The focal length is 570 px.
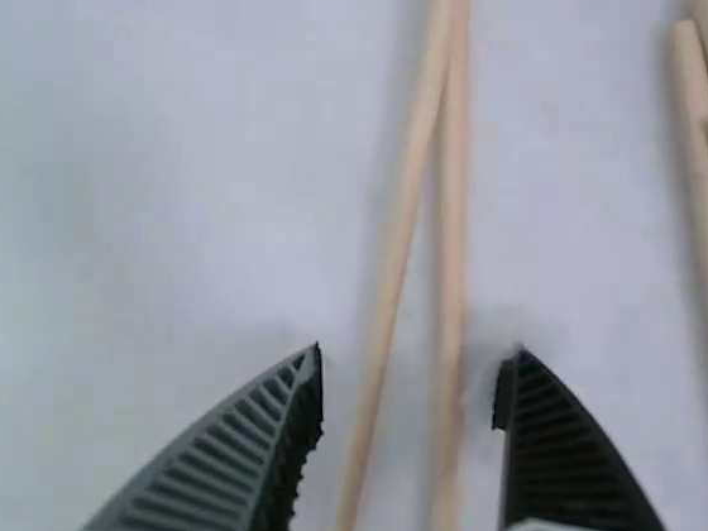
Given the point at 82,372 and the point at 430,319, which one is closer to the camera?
the point at 430,319

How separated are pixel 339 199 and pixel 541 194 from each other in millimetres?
42

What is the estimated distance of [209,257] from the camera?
13.4cm

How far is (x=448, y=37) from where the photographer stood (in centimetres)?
10.9

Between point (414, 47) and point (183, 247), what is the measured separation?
6.9cm

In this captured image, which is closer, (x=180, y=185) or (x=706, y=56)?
(x=706, y=56)

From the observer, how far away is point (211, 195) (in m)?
0.131

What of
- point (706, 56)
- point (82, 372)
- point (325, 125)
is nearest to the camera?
point (706, 56)

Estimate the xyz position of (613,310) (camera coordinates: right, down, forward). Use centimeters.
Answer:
(5.2, 0.9, 11.4)

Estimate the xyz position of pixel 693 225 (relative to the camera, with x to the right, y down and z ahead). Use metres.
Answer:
(0.064, -0.007, 0.107)

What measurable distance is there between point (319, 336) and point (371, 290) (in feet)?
0.055

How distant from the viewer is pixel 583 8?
10.5cm

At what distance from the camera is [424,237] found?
119 millimetres

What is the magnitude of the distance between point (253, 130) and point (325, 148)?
0.017 m

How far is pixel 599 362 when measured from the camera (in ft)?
0.384

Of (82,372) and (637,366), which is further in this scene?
(82,372)

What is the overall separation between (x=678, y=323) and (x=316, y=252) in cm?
7.5

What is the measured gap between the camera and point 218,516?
0.279ft

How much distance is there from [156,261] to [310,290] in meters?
0.039

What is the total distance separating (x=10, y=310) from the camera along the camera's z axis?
0.494ft

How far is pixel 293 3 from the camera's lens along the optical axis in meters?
0.119

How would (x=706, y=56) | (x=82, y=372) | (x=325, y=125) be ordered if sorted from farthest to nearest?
(x=82, y=372) → (x=325, y=125) → (x=706, y=56)

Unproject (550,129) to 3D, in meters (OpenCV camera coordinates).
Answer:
(0.038, -0.026, 0.111)
